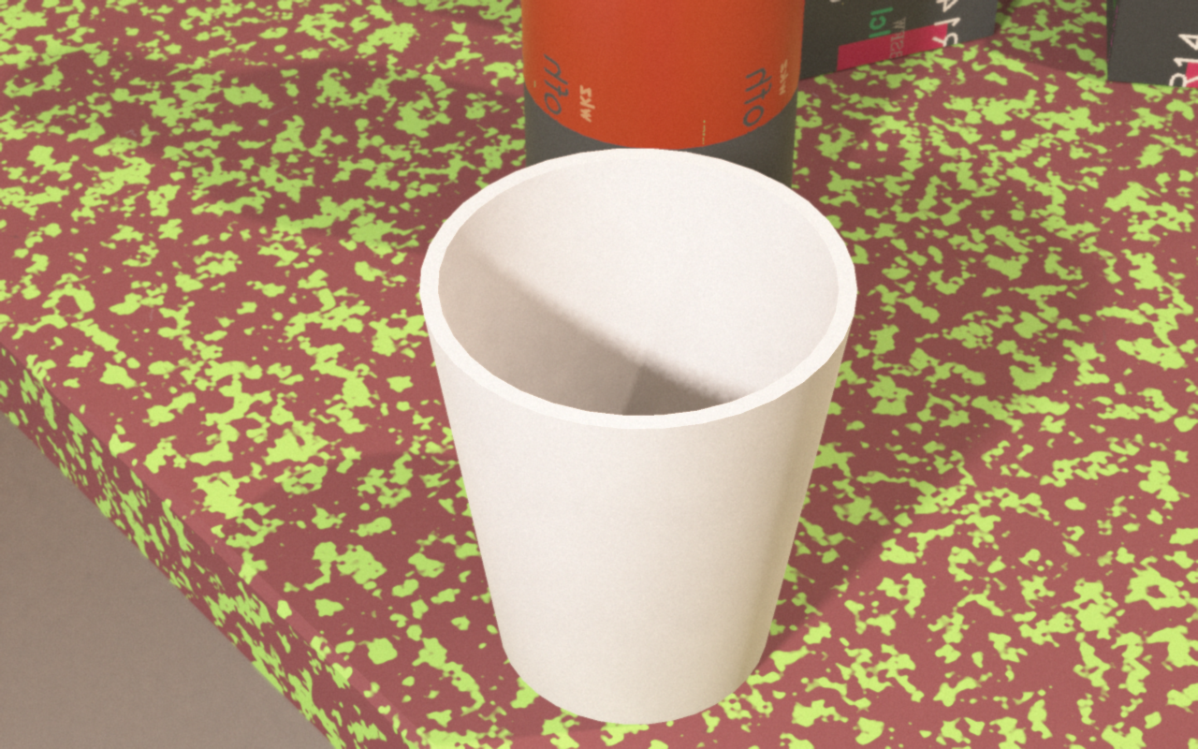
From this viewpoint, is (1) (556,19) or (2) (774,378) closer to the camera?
(2) (774,378)

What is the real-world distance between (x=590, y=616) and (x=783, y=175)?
0.484 feet

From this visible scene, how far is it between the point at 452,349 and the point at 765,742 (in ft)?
0.33

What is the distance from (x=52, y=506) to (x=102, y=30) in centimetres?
105.2

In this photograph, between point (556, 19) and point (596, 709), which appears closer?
point (596, 709)

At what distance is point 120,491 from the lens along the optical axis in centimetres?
50.9

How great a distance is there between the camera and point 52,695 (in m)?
1.50

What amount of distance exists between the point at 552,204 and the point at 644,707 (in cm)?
9.2

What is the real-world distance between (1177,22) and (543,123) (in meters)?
0.16

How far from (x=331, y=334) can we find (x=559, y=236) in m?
0.10

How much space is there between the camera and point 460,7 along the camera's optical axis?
619 mm

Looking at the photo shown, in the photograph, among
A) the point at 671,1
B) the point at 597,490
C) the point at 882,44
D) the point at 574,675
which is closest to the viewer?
the point at 597,490

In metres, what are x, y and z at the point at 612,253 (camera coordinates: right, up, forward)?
(0.002, 0.022, 0.443)

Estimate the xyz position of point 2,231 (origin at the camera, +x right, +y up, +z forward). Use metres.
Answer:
(-0.135, 0.032, 0.552)

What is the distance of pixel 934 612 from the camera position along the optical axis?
1.526 ft

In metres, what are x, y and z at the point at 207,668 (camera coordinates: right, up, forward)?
(-0.243, -0.183, 1.516)

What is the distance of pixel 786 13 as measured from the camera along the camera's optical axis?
0.50 meters

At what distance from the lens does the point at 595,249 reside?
0.44 meters

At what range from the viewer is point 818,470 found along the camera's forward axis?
0.49 m

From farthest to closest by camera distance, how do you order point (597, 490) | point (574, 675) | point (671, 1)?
point (671, 1)
point (574, 675)
point (597, 490)

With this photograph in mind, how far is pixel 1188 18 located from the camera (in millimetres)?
579

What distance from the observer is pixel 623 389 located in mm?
460

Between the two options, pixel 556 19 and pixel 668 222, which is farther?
pixel 556 19
